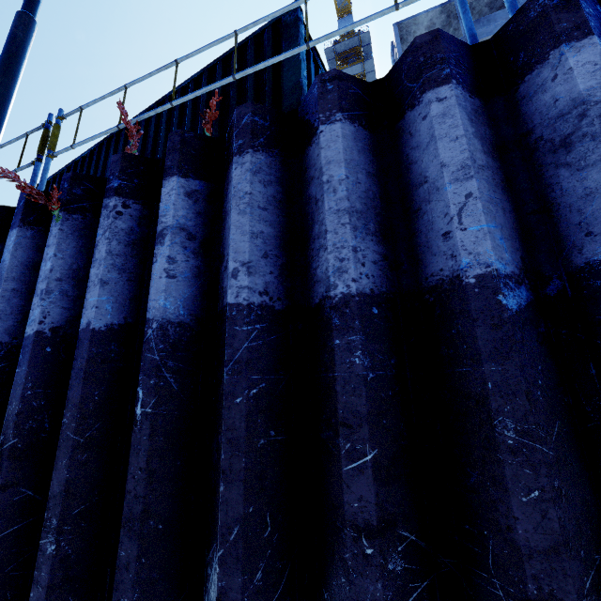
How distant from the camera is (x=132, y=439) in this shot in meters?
1.40

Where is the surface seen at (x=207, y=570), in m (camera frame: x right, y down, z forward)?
(-0.39, 1.12, 1.25)

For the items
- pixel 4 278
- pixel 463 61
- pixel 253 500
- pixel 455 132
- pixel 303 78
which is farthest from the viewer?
pixel 303 78

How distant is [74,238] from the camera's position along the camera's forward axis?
2109 millimetres

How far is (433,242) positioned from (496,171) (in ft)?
1.32

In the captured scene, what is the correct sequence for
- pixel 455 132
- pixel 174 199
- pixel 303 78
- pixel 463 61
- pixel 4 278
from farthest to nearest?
pixel 303 78
pixel 4 278
pixel 174 199
pixel 463 61
pixel 455 132

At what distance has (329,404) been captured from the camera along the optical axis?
118 centimetres

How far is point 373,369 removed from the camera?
1.14 m

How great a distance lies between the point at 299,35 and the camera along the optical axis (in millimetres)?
3242

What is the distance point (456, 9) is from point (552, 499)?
30454 mm

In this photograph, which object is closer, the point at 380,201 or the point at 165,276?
the point at 380,201

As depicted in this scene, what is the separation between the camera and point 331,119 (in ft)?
4.91

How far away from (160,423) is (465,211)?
1.60 metres

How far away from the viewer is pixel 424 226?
4.19 feet

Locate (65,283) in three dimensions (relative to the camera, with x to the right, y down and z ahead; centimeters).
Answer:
(-157, -12, 201)

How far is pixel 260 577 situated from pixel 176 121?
479cm

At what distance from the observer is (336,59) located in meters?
37.9

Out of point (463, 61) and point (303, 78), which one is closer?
point (463, 61)

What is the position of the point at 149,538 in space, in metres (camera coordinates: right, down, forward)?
(-0.64, 1.01, 1.28)

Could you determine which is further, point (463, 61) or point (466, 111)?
point (463, 61)

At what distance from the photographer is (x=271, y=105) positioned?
318cm

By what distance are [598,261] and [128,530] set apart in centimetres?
210

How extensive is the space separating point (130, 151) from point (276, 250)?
147 cm
